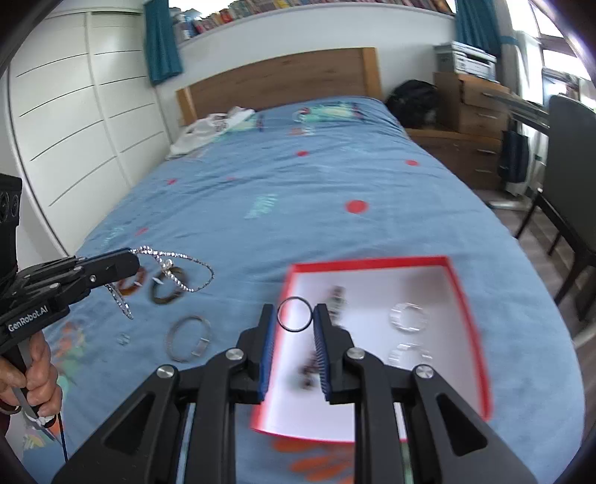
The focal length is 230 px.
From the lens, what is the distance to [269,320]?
10.5 cm

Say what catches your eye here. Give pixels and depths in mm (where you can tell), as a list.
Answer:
- red box (466,298)
- thin dark ring (294,314)
- silver beaded necklace (175,268)
- bed (373,179): 503 mm
- silver bangle (188,338)

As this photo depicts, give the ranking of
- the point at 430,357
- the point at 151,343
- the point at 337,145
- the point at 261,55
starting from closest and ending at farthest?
the point at 430,357 < the point at 151,343 < the point at 337,145 < the point at 261,55

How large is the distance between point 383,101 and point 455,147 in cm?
59.8

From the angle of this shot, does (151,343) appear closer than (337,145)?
Yes

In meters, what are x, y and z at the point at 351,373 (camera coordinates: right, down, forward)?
(0.020, 0.044, 0.071)

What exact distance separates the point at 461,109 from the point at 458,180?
1.02m

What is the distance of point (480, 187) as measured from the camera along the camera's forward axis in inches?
48.82

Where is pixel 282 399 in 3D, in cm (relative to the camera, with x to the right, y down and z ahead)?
(-1.2, 14.9, 19.5)

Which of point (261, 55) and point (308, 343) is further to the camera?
point (261, 55)

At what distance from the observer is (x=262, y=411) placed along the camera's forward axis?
6.48 inches

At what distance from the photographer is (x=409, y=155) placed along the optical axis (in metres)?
0.62

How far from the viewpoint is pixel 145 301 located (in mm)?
327

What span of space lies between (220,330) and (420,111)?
1.56 metres

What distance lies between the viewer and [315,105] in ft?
3.70

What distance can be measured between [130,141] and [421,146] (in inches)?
80.00

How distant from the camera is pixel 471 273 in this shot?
0.24 metres

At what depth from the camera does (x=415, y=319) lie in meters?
0.23
